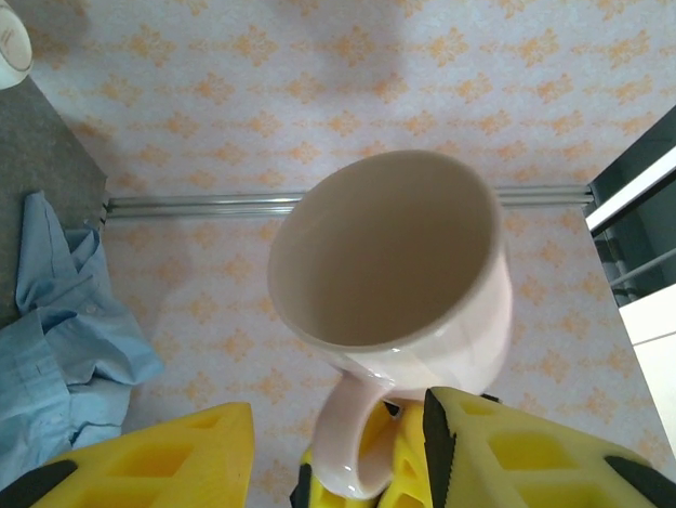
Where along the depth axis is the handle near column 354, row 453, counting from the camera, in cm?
Approximately 14.3 cm.
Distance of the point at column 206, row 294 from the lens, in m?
It's 0.765 m away.
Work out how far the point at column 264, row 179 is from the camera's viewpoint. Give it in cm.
Depth: 78.1 cm.
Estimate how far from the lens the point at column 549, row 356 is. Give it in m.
The point at column 549, row 356 sits about 0.764 m away.
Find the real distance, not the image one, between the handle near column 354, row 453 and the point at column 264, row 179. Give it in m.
The distance is about 0.685 m.
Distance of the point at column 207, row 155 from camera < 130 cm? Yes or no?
Yes
